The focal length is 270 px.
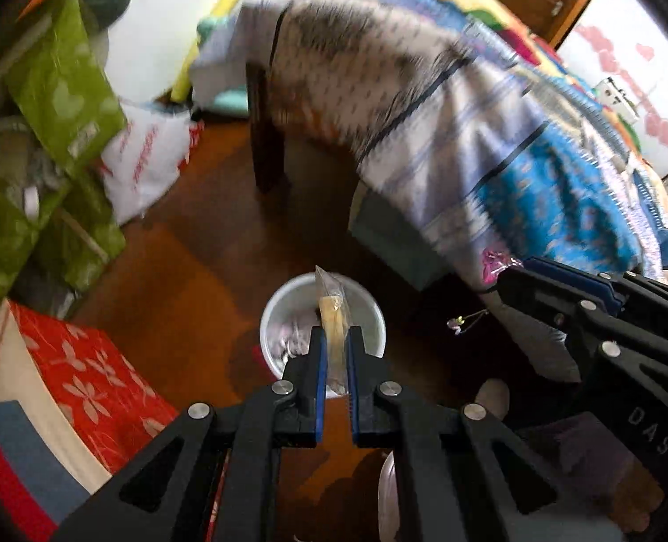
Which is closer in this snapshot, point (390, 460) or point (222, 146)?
point (390, 460)

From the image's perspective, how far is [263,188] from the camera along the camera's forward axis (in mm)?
628

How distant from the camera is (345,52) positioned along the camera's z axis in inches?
8.66

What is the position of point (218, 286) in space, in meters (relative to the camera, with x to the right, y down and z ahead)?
(-0.257, 0.036, 0.568)

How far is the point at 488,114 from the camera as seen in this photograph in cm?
21.6

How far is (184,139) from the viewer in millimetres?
584

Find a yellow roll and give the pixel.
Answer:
[333,317]

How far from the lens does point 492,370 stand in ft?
1.989

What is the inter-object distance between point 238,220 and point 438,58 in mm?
558

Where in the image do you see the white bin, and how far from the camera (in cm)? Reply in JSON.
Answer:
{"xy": [271, 317], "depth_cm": 38.9}

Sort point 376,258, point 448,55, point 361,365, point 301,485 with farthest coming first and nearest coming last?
point 376,258, point 301,485, point 448,55, point 361,365

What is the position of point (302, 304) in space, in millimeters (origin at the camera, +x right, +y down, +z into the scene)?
(-60, 63, 514)

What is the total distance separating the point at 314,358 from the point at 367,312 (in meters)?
0.338

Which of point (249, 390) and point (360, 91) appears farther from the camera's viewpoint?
point (249, 390)

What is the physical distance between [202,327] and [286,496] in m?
0.422

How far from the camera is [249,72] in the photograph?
33.0cm

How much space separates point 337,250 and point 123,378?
559 mm

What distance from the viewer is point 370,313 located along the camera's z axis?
41.7 centimetres

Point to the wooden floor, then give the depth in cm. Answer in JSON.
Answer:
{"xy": [213, 265], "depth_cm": 58.2}

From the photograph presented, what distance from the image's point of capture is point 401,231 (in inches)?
21.74
